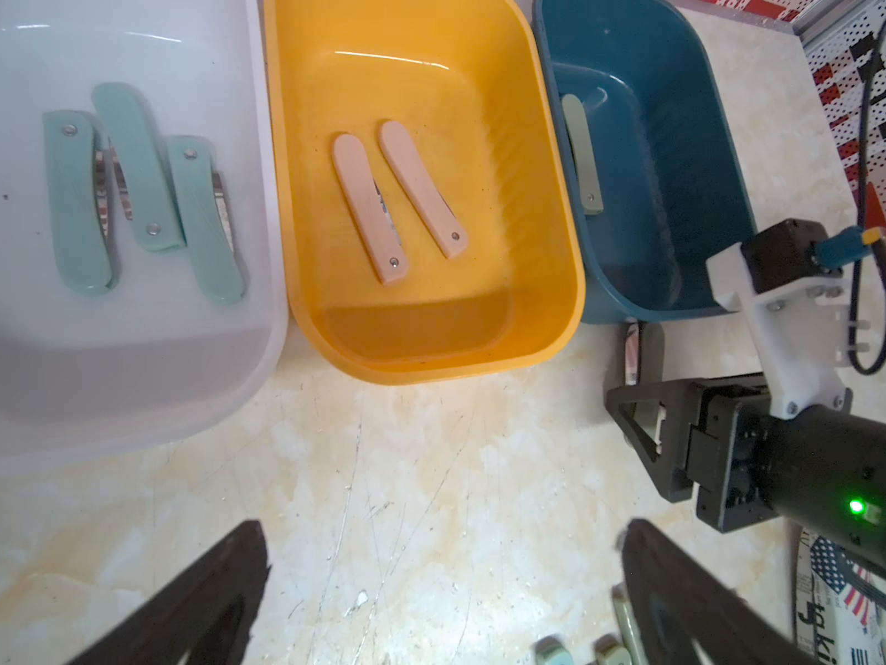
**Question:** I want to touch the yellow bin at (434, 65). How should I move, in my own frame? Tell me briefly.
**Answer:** 3 millimetres to the left, 128 millimetres up and 282 millimetres forward, gripper frame.

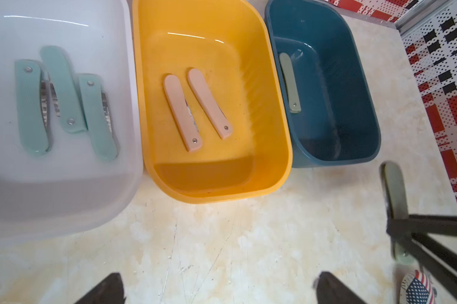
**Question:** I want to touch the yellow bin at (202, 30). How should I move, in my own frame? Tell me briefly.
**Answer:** 21 millimetres to the left, 124 millimetres up and 282 millimetres forward, gripper frame.

